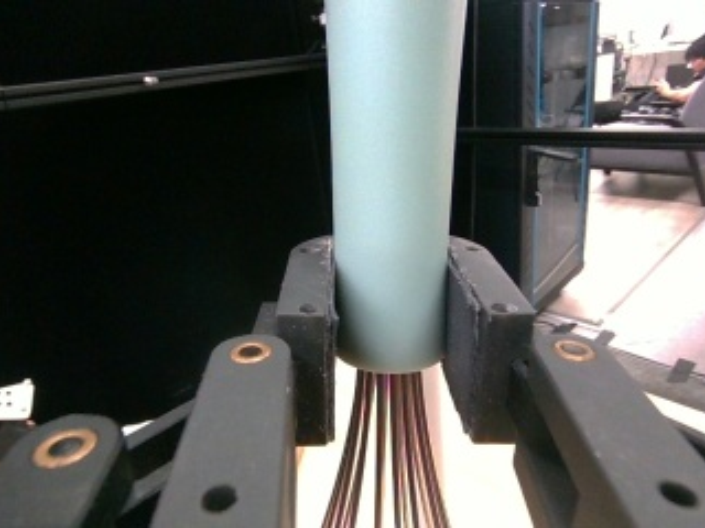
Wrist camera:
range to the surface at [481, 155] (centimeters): 147.3
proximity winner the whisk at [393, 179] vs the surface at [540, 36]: whisk at [393, 179]
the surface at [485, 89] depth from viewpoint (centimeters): 141.0
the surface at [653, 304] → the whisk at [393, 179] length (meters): 2.140
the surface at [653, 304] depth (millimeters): 1862
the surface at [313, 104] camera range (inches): 53.3
